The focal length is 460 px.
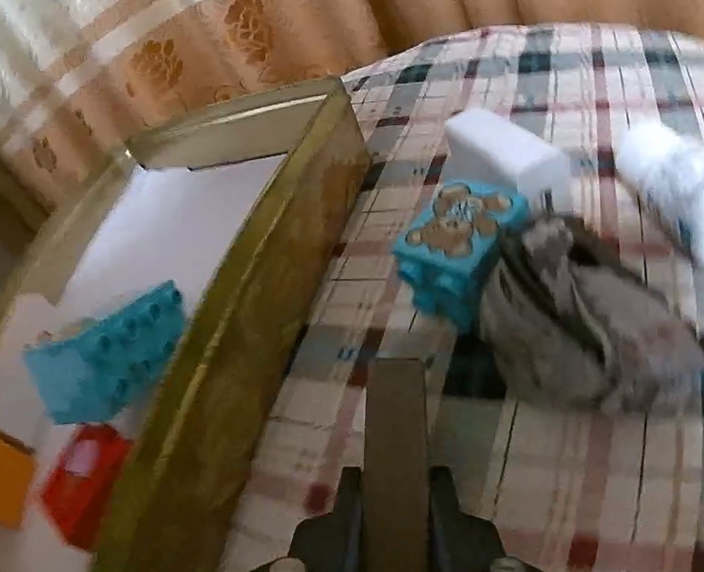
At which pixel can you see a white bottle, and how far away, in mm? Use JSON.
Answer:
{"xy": [691, 193], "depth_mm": 113}

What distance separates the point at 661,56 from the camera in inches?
8.16

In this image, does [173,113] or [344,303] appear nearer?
[344,303]

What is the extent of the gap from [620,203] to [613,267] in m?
0.07

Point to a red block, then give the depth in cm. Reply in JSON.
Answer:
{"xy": [81, 492], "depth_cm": 12.1}

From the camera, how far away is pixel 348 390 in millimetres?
155

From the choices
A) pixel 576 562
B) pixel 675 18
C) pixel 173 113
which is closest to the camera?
pixel 576 562

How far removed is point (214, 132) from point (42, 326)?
15.8 cm

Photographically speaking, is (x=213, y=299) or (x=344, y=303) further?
(x=344, y=303)

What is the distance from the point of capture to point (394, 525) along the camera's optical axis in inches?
3.52

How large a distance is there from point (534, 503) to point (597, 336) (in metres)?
0.05

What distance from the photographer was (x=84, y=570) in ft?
0.45

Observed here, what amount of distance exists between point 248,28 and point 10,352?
15.23 inches

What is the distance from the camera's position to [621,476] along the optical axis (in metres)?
0.10

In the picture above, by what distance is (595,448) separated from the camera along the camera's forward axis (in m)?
0.11

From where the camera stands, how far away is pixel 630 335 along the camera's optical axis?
0.306 feet

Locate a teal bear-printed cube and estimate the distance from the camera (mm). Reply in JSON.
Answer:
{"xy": [460, 238], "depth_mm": 137}

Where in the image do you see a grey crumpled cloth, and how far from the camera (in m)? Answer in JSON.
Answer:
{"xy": [586, 326], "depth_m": 0.099}

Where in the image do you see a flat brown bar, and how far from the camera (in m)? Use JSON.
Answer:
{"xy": [397, 520], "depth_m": 0.090}

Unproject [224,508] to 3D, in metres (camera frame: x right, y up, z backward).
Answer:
(-0.044, -0.073, -0.136)

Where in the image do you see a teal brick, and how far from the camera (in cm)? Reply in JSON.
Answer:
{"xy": [107, 357], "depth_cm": 13.7}

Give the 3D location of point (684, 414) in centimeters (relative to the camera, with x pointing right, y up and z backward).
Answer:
(9.3, -3.3, -10.0)

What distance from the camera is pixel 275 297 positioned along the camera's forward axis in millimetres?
167
